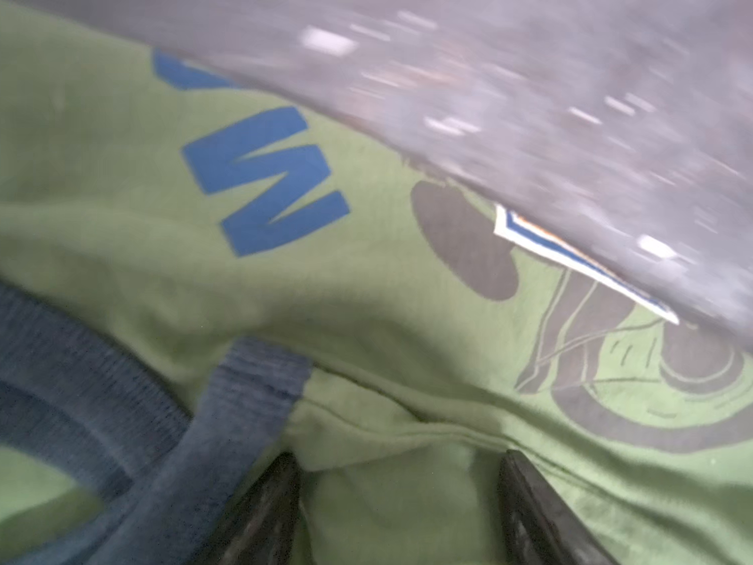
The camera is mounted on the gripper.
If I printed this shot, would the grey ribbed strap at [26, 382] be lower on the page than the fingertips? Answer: no
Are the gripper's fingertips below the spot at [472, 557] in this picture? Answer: no
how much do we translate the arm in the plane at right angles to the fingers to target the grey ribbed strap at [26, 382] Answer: 86 mm left; 35 mm up
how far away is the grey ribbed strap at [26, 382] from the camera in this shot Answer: 77 mm
